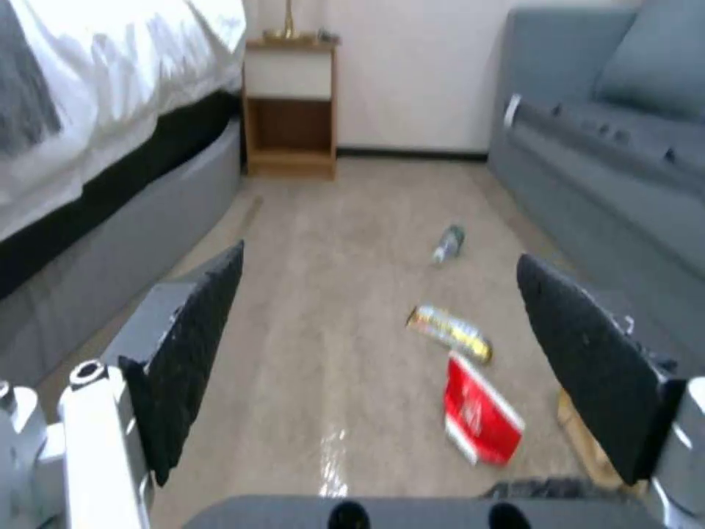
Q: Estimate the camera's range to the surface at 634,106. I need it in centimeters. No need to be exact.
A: 142cm
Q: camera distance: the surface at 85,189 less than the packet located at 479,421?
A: no
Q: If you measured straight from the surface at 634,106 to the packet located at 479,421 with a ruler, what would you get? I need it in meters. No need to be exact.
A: 1.38m
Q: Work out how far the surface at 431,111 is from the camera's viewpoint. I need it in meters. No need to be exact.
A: 1.88m
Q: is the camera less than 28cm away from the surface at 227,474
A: no
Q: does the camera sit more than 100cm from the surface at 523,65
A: yes
